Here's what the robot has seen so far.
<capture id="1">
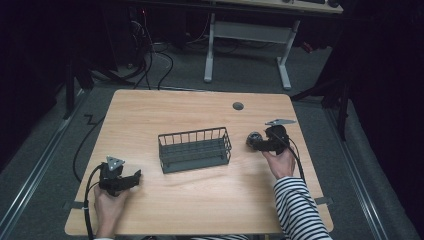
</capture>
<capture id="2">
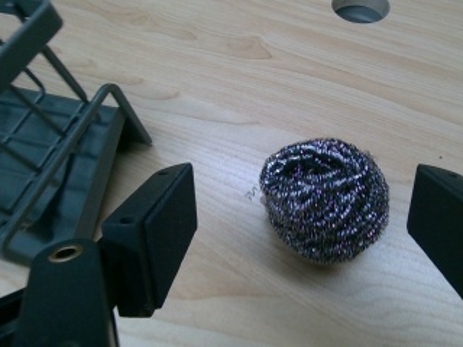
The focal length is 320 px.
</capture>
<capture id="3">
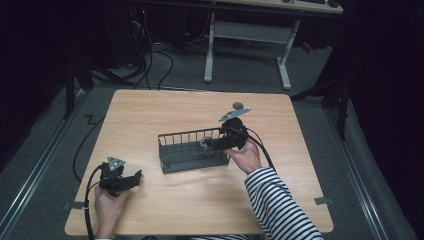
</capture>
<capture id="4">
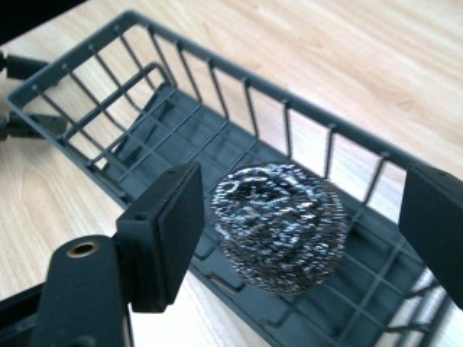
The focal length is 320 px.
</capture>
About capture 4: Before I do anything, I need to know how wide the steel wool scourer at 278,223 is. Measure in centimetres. 5 centimeters or so.
